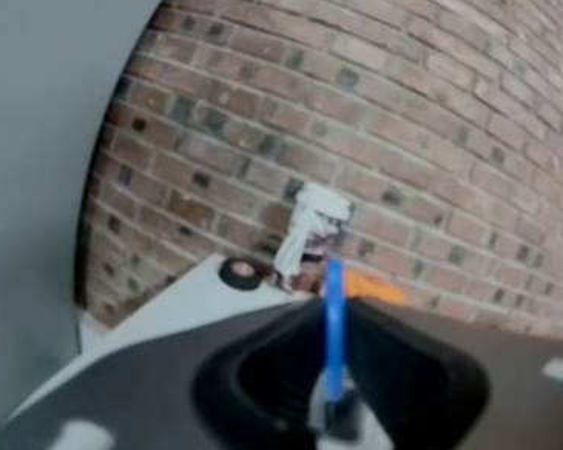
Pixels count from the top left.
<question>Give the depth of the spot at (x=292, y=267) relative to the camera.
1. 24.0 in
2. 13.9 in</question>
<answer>2</answer>
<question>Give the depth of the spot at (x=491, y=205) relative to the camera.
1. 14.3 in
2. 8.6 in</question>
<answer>1</answer>
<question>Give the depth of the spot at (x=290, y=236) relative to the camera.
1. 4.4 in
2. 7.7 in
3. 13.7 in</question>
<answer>3</answer>
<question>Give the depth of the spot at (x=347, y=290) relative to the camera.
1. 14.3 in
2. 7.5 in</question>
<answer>1</answer>
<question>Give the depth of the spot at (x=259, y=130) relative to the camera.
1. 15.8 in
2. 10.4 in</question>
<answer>1</answer>
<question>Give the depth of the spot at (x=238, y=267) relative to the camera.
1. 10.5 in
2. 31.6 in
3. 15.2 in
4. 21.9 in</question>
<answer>3</answer>
